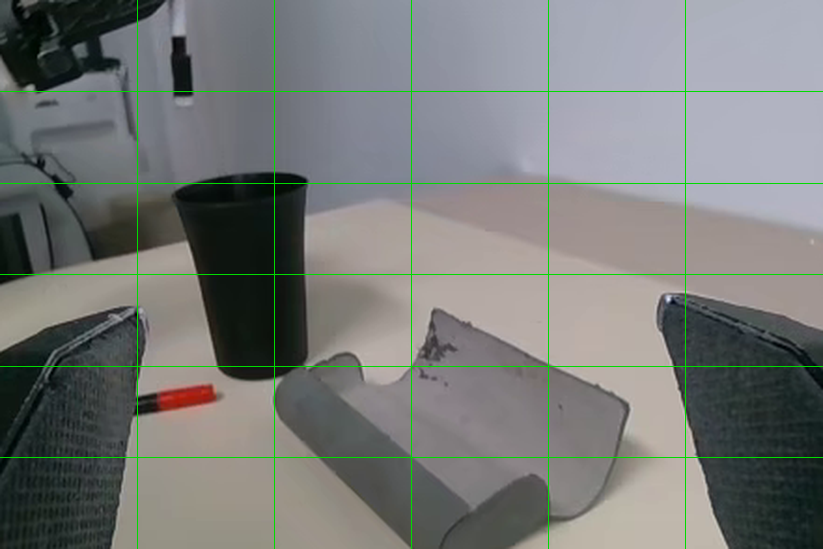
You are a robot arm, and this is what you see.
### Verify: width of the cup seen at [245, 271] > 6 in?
No.

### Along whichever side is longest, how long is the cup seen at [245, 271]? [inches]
Roughly 5.0 in.

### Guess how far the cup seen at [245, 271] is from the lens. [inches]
Roughly 16.6 in.

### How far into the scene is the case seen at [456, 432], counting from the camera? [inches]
Roughly 14.9 in.

